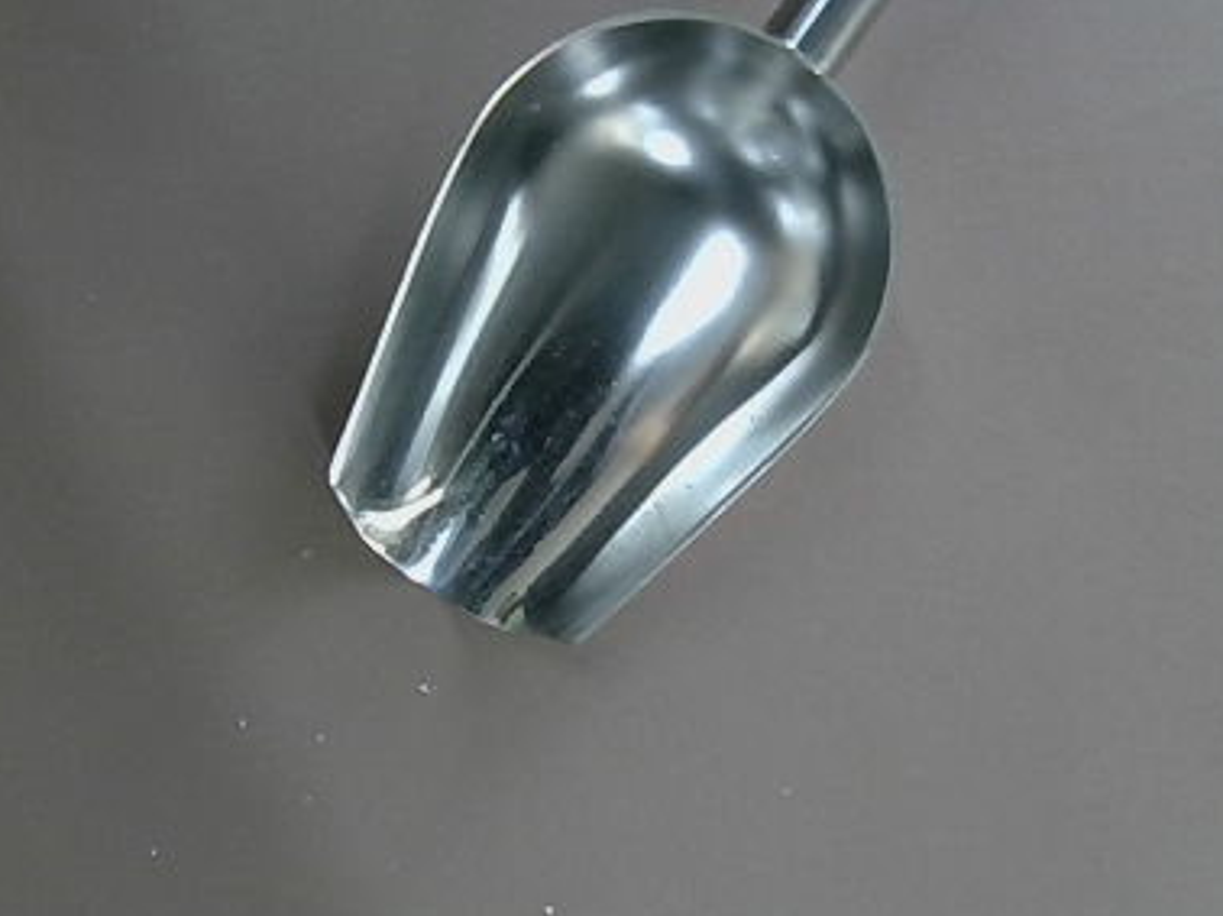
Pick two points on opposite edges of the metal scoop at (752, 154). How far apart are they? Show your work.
Actual size ≈ 8.2 cm
Edge pixels: (529, 63), (889, 210)
Size in pixels = √((889 − 529)² + (210 − 63)²) = 389 px
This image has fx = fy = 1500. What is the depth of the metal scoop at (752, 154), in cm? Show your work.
Depth = focal length × actual size / size in pixels = 1500 × 8.2 / 389 = 31.6 cm
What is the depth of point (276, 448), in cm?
35.4
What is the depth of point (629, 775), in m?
0.365
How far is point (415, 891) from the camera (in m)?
0.363
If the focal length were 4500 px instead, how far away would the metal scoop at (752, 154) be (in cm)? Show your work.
Depth = focal length × actual size / size in pixels = 4500 × 8.2 / 389 = 94.9 cm
